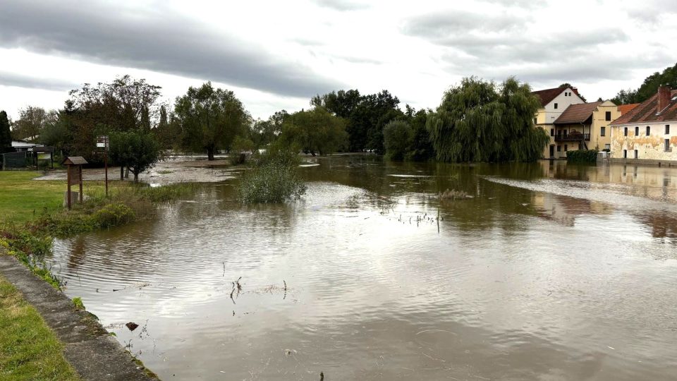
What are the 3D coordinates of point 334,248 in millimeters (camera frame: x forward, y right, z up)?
(13273, -100, -1504)

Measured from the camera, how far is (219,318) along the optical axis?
7.95m

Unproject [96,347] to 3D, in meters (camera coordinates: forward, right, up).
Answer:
(5.75, -2.71, -1.76)

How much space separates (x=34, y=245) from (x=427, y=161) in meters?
56.5

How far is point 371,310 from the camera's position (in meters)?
8.42

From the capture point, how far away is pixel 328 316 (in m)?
8.12

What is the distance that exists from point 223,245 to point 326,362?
758 centimetres

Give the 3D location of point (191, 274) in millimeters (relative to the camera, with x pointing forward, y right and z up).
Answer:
(10492, -3004, -1722)

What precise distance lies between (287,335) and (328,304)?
1.49 meters

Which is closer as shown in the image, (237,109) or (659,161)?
(659,161)

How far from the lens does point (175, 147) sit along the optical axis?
5812 cm

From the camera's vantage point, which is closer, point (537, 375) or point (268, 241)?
point (537, 375)

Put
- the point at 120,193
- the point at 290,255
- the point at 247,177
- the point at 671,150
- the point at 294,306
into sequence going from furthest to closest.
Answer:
the point at 671,150 > the point at 247,177 > the point at 120,193 > the point at 290,255 > the point at 294,306

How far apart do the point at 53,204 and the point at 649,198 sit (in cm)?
2523

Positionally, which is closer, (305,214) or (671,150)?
(305,214)

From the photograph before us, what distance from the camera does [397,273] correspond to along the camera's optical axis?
1079 centimetres

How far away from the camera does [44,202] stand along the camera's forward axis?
18.8 meters

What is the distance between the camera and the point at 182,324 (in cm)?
769

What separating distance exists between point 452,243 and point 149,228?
923 centimetres

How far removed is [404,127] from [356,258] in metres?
64.7

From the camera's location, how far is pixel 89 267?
436 inches

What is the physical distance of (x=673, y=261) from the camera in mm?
11594

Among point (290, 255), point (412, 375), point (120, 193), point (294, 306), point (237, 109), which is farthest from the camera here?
point (237, 109)
